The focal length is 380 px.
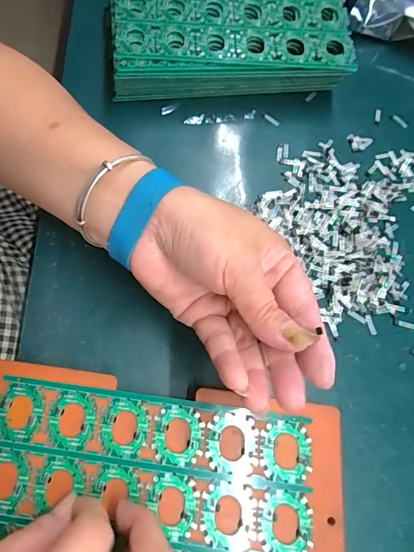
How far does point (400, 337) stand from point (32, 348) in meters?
0.266

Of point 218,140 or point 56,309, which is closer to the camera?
point 56,309

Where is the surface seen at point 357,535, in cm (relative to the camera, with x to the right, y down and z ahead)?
(8.8, 15.9, 26.1)

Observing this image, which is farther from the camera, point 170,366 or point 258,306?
point 170,366

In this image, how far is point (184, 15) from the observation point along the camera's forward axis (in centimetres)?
32.7

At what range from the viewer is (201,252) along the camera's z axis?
20.0 centimetres

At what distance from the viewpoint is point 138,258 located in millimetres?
220

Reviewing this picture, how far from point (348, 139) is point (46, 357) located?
311mm

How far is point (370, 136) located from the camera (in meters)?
0.365

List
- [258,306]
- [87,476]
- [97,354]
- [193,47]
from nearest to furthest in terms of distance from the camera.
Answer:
[258,306] → [87,476] → [97,354] → [193,47]

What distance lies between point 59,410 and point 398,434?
0.226m

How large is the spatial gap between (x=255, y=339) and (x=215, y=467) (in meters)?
0.086

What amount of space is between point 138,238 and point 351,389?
0.186 meters

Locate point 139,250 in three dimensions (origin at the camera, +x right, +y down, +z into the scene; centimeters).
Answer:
(-4.1, -1.5, 21.9)

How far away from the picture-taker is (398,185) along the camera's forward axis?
1.151 ft

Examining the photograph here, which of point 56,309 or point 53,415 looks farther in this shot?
point 56,309

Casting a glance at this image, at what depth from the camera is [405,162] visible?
360 millimetres

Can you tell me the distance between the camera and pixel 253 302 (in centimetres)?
20.6

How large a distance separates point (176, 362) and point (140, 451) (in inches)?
2.50

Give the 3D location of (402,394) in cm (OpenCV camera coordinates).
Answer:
(13.0, 8.2, 29.6)

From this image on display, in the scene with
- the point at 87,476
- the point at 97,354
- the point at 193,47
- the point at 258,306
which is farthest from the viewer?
the point at 193,47

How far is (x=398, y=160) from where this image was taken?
0.360 metres

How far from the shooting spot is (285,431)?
25.9 centimetres
